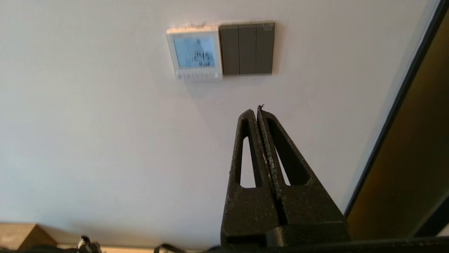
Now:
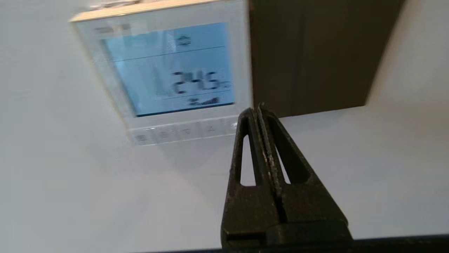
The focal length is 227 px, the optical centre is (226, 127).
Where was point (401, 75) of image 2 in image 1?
[285, 63]
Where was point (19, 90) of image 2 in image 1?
[139, 53]
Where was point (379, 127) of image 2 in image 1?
[281, 87]
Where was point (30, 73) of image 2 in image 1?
[145, 48]
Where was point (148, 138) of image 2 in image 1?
[182, 77]
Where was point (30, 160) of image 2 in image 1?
[133, 83]
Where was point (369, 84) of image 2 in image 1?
[269, 65]
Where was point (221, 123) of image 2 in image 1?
[210, 73]
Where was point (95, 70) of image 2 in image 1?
[169, 49]
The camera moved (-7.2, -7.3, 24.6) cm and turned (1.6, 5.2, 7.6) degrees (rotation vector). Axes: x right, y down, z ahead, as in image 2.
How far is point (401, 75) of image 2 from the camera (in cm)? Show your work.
Match in image 1: (285, 63)
Lens distortion: small
Without the rotation = (285, 63) rotated by (-1.6, -5.2, -7.6) degrees = (255, 65)
Disparity in x = 255 - 401 = -146 px
Pixels from centre = 255 - 226 = 29 px
Depth = (focal length * move right - pixels from centre * move ahead) / disparity = (227 * (-7.2) - 29 * 24.6) / (-146) = (-1634.4 - 713.4) / (-146) = -2347.8 / (-146) = 16.1 cm
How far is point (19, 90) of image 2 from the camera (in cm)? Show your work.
Match in image 1: (139, 53)
Lens distortion: small
Without the rotation = (139, 53) rotated by (-1.6, -5.2, -7.6) degrees = (106, 71)
Disparity in x = 106 - 19 = 87 px
Pixels from centre = 106 - 226 = -120 px
Depth = (focal length * move right - pixels from centre * move ahead) / disparity = (227 * (-7.2) - (-120) * 24.6) / 87 = (-1634.4 - (-2952)) / 87 = 1317.6 / 87 = 15.1 cm
